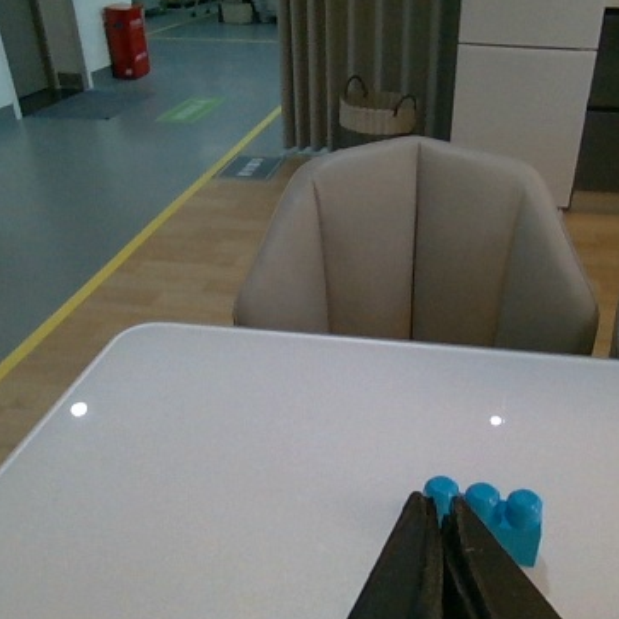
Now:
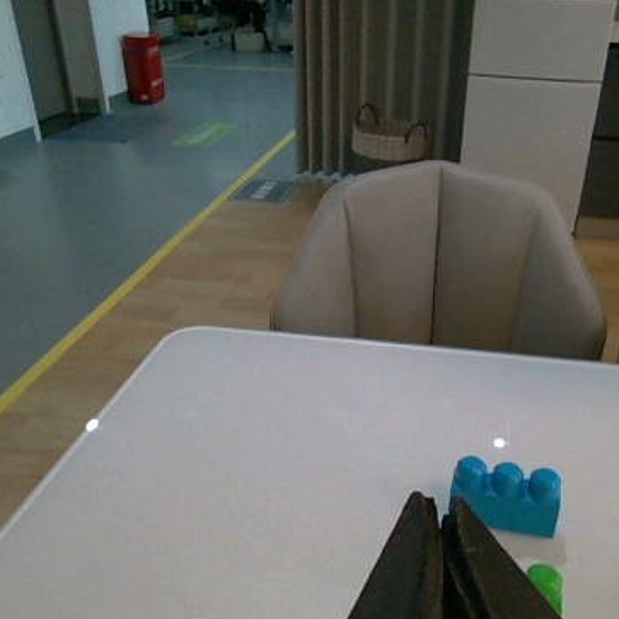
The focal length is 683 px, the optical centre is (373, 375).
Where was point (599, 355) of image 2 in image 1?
[590, 349]
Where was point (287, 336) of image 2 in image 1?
[251, 332]
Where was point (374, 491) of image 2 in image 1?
[336, 512]
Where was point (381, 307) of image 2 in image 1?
[356, 297]
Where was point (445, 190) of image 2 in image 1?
[424, 168]
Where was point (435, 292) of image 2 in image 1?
[414, 280]
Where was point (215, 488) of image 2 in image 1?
[160, 510]
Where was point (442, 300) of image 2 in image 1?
[422, 289]
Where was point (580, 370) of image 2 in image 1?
[569, 367]
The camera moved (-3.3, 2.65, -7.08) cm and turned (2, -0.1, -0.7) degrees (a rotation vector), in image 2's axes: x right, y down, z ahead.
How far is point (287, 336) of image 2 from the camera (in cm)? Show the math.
Same point in image 1: (251, 332)
Lens distortion: small
With the camera's turn undone = (251, 332) rotated by (-2, 0.1, 0.7) degrees = (253, 354)
Disparity in x = 253 - 287 = -34 px
Pixels from centre = 253 - 373 = -120 px
Depth = (focal length · move right - pixels from centre · move ahead) / disparity = (683 · (-3.3) - (-120) · (-7.08)) / (-34) = (-2253.9 - 849.6) / (-34) = -3103.5 / (-34) = 91.3 cm
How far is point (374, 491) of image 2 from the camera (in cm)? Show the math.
Same point in image 1: (336, 512)
Lens distortion: small
With the camera's turn undone = (336, 512) rotated by (-2, 0.1, 0.7) degrees = (335, 537)
Disparity in y = 537 - 491 = 46 px
Pixels from centre = 537 - 375 = 162 px
Depth = (focal length · move down - pixels from centre · move ahead) / disparity = (683 · 2.65 - 162 · (-7.08)) / 46 = (1809.95 - (-1146.96)) / 46 = 2956.91 / 46 = 64.3 cm
